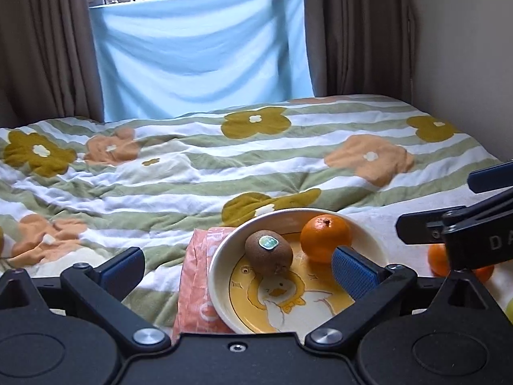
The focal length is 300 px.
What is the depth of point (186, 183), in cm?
89.6
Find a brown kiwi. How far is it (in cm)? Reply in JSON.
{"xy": [268, 252], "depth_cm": 32.3}
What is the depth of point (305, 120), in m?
1.112
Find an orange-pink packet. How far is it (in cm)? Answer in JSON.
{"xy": [200, 289], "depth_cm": 32.6}
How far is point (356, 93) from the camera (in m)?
1.487
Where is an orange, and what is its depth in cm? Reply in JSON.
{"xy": [326, 238], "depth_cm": 31.9}
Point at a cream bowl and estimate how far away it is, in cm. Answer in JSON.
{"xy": [222, 256], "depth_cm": 34.0}
